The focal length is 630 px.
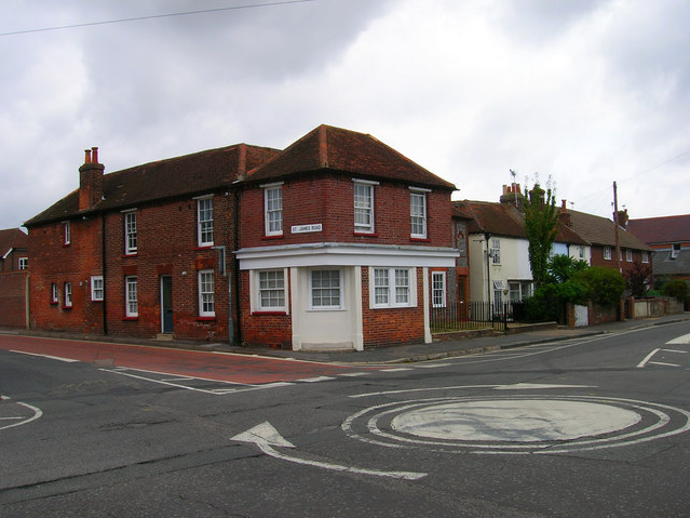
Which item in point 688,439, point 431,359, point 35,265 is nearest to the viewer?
point 688,439

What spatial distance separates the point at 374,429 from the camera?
8.34 m

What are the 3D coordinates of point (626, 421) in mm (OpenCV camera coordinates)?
(3790, 2178, 8425)

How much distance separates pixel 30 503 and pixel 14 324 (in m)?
35.6

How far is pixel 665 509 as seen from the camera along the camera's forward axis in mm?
4998

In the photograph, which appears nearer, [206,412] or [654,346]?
[206,412]

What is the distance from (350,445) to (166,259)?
20095 mm

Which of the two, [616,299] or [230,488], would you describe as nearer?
[230,488]

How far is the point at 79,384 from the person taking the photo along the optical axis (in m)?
13.8

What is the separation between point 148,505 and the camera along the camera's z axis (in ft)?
17.7

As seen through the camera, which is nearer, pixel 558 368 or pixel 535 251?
pixel 558 368

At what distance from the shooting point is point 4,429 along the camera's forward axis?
29.7 feet

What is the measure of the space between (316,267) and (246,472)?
15109 mm

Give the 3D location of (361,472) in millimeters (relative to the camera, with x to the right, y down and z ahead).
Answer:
(162, 2128, 6266)

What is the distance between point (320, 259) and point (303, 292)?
139cm

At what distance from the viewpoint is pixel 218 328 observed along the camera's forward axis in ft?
78.5

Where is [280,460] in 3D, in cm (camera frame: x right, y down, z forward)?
(-71, 220, 685)

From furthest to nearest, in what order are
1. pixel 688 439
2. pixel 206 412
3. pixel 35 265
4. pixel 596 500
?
1. pixel 35 265
2. pixel 206 412
3. pixel 688 439
4. pixel 596 500

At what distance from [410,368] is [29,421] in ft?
31.9

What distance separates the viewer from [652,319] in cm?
4089

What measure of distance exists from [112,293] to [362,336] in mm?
13508

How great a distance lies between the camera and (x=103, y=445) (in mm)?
7822

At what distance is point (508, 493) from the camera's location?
18.0ft
